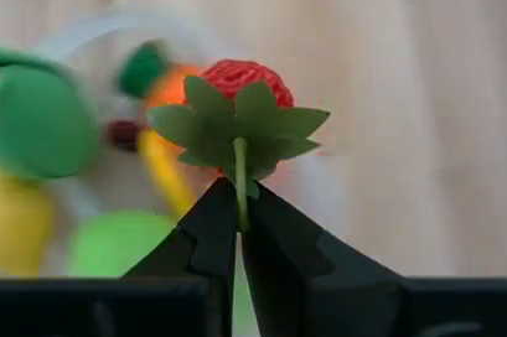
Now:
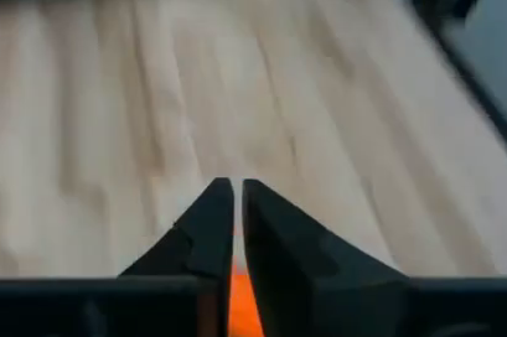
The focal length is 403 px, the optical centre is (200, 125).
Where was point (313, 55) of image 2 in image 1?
out of view
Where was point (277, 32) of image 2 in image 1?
out of view
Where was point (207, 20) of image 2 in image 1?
out of view
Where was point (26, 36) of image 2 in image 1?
out of view
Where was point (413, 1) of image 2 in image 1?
out of view
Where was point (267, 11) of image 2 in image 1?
out of view
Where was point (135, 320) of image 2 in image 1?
on the gripper
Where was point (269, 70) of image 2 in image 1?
out of view
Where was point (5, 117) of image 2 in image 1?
out of view
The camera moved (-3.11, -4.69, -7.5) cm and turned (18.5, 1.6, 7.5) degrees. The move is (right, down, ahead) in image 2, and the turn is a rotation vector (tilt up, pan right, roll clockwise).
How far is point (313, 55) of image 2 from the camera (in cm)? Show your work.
In image 1: out of view, so can't triangulate
Estimated depth ~ 50.2 cm
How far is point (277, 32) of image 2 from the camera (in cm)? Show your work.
In image 1: out of view, so can't triangulate
Estimated depth ~ 52.7 cm
